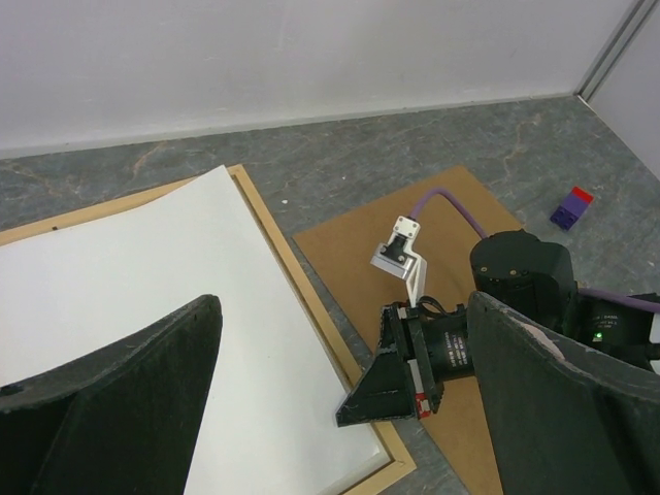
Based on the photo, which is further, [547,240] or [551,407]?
[547,240]

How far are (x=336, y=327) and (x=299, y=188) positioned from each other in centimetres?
21.4

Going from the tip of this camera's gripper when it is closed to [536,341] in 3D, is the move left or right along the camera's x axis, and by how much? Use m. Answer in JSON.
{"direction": "right", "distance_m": 0.042}

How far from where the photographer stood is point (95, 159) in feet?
2.018

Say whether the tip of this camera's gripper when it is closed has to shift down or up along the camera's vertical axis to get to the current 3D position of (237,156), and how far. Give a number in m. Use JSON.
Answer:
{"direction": "up", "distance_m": 0.151}

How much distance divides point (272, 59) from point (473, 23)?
1.047 feet

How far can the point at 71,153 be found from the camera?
2.023ft

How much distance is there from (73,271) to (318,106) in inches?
16.72

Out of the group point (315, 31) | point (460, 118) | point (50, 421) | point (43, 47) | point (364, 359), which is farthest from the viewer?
point (460, 118)

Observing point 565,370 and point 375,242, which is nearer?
point 565,370

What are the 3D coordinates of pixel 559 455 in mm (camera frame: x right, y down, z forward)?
(44, 40, 82)

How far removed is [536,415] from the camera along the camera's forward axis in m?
0.092

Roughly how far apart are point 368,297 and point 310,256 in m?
0.090

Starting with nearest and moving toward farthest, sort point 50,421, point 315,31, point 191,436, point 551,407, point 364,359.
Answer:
point 50,421 < point 551,407 < point 191,436 < point 364,359 < point 315,31

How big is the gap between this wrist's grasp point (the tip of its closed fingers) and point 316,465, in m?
0.334

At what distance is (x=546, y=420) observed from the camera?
0.288 feet

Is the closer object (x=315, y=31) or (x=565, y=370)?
(x=565, y=370)

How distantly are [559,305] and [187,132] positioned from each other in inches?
21.87

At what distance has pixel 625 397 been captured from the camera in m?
0.065

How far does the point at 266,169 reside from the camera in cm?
64.0

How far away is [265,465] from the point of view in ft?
1.382

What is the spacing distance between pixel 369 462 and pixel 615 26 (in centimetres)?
84.3

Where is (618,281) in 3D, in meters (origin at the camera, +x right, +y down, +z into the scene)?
(0.400, 0.047, 0.599)

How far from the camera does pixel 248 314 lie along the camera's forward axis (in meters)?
0.509

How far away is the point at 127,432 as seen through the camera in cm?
8.7

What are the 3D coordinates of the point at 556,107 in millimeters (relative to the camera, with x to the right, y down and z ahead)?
(426, -263, 817)

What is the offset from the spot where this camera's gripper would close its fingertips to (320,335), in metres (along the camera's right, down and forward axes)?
(-0.015, 0.080, 0.354)
